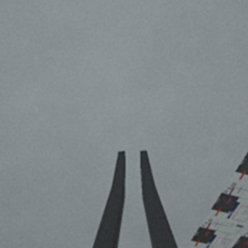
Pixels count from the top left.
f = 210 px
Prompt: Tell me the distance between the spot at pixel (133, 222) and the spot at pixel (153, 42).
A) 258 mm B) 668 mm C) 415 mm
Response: A

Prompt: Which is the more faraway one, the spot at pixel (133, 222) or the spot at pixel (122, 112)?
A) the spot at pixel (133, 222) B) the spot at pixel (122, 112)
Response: A

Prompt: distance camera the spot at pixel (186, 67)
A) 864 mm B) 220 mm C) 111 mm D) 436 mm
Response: B

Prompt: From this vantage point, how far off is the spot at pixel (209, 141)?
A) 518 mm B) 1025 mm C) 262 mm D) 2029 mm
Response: C

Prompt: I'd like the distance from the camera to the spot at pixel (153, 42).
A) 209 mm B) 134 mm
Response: A

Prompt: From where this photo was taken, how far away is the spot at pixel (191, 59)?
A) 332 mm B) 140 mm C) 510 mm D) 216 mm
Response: D

